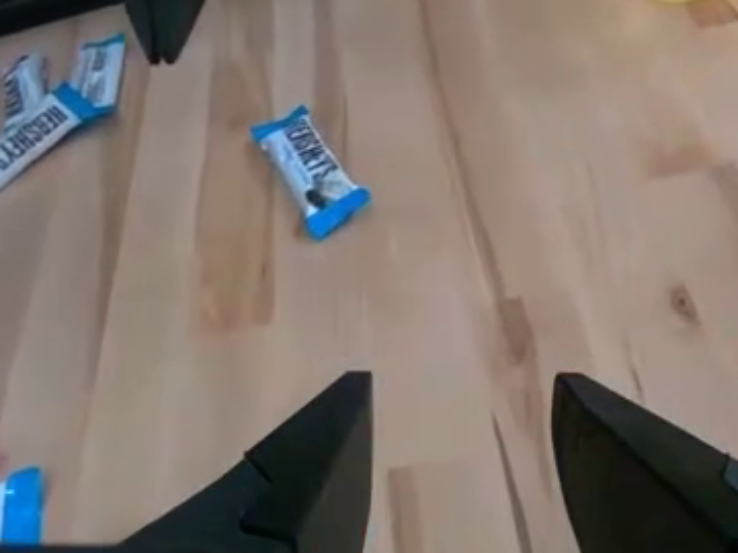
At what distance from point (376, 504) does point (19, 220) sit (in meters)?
0.28

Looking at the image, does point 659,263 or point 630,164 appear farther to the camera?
point 630,164

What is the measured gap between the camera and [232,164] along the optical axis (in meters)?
0.38

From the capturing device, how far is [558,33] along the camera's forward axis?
37.6 centimetres

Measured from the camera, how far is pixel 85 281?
0.35 m

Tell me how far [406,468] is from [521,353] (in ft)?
0.21

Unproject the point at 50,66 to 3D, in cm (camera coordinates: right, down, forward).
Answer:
(-22.8, -15.1, 50.1)

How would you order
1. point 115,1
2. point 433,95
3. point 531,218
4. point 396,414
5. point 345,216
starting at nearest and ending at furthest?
point 396,414 < point 531,218 < point 345,216 < point 433,95 < point 115,1

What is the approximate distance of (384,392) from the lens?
27.0 cm

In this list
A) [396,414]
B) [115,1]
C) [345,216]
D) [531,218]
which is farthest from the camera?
[115,1]

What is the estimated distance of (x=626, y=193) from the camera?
297mm

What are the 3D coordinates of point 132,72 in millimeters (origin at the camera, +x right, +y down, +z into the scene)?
(-159, -138, 467)

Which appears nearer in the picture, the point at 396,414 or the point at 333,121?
the point at 396,414

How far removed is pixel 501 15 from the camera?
400 mm

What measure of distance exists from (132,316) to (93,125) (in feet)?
0.56

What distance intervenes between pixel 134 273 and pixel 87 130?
0.463ft

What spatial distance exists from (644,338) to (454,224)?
10.3 cm

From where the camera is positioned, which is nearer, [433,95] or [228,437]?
[228,437]

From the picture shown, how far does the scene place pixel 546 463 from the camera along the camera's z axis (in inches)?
9.25

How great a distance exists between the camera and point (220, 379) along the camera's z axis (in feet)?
0.97

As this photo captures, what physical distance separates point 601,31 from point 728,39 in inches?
2.61

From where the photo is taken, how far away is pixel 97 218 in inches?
15.10

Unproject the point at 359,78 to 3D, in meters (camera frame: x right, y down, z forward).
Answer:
(-0.005, -0.116, 0.398)
